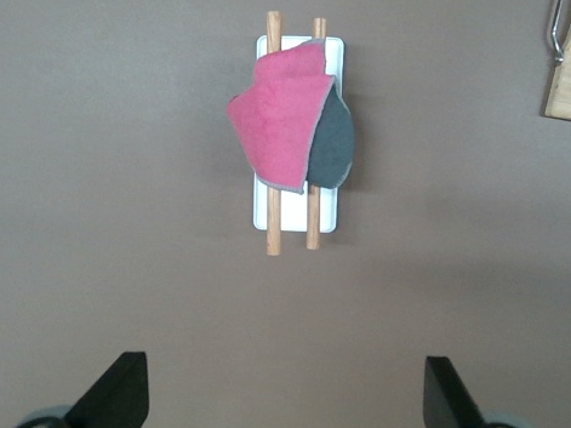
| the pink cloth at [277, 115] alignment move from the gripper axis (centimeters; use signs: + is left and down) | [3, -12] |
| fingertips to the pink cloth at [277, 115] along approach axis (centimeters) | 31 |
